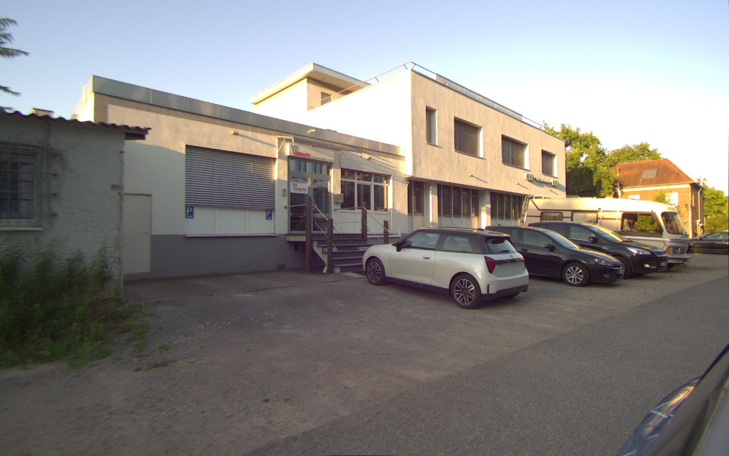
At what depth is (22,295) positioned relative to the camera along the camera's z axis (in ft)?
16.4

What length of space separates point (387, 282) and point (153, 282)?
565 centimetres

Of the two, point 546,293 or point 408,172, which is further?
point 408,172

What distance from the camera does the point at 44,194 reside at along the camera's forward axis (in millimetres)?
5897

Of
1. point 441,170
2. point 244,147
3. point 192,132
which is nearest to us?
point 192,132

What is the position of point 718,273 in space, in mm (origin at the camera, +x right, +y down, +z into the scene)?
(11856, 1566, 12438)

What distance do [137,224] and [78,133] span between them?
4.21 meters

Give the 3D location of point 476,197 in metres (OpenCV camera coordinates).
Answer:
(7.18, -1.55, 23.17)

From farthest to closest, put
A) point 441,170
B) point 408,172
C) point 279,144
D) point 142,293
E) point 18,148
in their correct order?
point 441,170 > point 408,172 > point 279,144 > point 142,293 > point 18,148

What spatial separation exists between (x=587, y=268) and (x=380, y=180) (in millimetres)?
10334

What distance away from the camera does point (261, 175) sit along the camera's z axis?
12.5m

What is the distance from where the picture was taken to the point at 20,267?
17.6 ft

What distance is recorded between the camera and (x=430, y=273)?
782 centimetres

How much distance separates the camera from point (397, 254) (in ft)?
28.0

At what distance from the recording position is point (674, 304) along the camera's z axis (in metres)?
7.30

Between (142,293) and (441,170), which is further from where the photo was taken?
(441,170)

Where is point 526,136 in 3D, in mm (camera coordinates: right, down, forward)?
(11220, -5629, 25423)

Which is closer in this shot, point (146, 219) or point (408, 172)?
point (146, 219)

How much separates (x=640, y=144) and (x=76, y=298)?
72314mm

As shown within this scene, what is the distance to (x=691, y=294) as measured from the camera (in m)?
8.32

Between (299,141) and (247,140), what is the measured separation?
6.63 feet

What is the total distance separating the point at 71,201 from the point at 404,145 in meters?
13.5

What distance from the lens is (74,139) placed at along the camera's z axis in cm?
616
